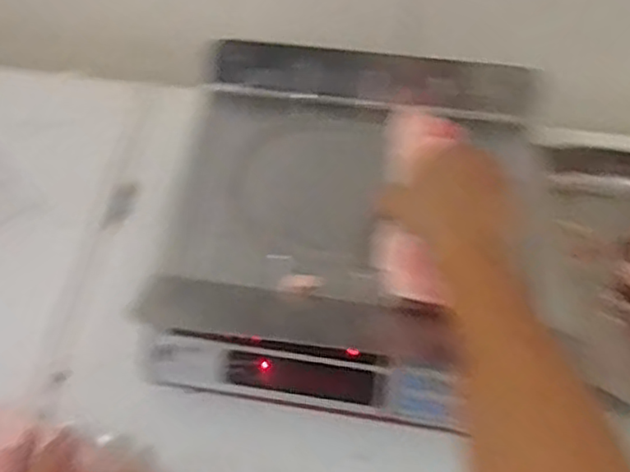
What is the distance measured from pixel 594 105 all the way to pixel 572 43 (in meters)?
0.091

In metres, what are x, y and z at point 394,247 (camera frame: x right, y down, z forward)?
(0.066, 0.008, 0.583)

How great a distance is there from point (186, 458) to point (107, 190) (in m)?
0.311

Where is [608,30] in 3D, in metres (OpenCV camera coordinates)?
(0.346, -0.248, 0.812)

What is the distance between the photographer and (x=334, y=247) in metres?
0.591

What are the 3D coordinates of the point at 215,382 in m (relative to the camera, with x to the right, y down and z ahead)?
(-0.089, 0.127, 0.581)

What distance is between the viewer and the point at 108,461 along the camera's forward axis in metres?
0.538

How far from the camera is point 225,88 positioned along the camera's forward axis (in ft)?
2.280

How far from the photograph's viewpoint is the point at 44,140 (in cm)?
73.1

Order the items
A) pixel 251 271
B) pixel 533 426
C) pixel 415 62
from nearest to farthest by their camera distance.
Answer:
pixel 533 426
pixel 251 271
pixel 415 62

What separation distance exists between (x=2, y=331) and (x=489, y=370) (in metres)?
0.452

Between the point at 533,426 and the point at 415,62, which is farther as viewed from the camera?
the point at 415,62

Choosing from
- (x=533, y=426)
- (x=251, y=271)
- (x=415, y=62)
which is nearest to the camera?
(x=533, y=426)

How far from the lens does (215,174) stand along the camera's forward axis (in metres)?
0.637

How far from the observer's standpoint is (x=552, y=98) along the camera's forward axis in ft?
2.811

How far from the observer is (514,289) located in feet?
1.415

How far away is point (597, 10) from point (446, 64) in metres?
0.230

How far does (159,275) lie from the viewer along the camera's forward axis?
54.0cm

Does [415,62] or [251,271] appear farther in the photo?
[415,62]

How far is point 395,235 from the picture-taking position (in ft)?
1.933

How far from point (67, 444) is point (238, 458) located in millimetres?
151

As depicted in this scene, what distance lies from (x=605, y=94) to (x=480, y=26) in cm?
18.6
